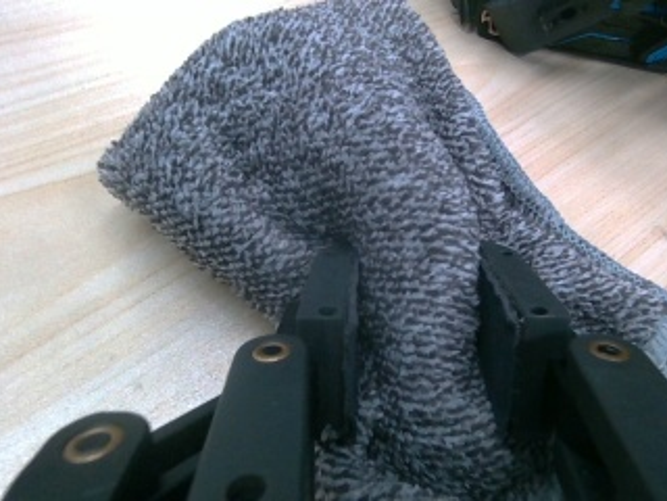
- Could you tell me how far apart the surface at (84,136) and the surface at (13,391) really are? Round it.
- 7 centimetres
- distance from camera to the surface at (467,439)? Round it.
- 8 centimetres
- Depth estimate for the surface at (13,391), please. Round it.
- 11 centimetres
